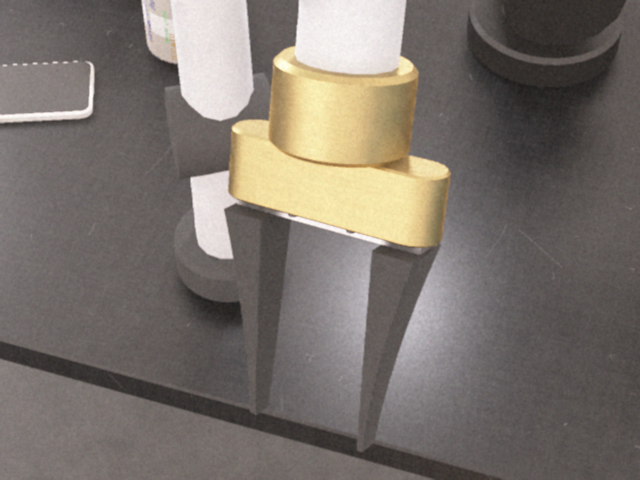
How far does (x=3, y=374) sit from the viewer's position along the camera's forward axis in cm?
193.0

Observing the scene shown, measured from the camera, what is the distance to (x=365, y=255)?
1.126 m

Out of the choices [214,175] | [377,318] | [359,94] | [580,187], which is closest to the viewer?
[359,94]

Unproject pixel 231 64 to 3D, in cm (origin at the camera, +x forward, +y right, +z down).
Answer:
(94.6, -6.0, -12.0)

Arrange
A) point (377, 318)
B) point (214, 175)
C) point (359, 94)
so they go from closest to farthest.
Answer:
point (359, 94), point (377, 318), point (214, 175)

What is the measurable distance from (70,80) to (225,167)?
31.4cm

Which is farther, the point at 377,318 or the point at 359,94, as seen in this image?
the point at 377,318

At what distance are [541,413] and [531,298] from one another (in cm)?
10.8

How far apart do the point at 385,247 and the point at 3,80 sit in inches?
25.68

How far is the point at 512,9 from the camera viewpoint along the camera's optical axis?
1.195 m

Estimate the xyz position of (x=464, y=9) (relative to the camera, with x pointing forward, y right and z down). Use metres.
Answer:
(1.325, 0.138, -0.220)

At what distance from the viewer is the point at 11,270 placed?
1.115 m

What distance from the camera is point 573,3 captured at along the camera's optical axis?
1.192m

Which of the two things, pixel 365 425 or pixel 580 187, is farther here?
pixel 580 187

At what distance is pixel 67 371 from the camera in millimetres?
1074

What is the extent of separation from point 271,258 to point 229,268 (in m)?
0.336

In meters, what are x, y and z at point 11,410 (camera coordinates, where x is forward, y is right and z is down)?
(1.892, -0.421, 0.233)

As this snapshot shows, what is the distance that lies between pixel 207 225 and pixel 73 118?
0.778 feet

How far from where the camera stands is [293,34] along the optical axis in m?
1.301

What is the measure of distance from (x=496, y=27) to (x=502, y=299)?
11.33 inches

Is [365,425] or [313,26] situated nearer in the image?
[313,26]

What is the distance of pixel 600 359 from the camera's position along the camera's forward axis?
105.9cm

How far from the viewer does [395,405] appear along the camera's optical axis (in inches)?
40.61
